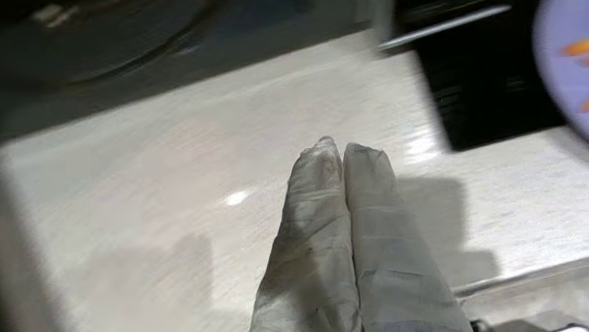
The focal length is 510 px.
From the lens, point (179,203) is about 38.9cm away.
From the lens, point (471,214) is about 37.5cm away.
From the lens, point (256,211) is about 38.4cm away.
From the lens, point (461,247) is about 36.7cm away.
From the lens, point (572,19) is about 40.5cm away.
From the lens, point (448,139) is about 39.5cm away.
Point (253,126) appears at a camera distance of 40.2cm.
The 3D distance between point (461,247) and point (471,214) comes to 2.7cm.
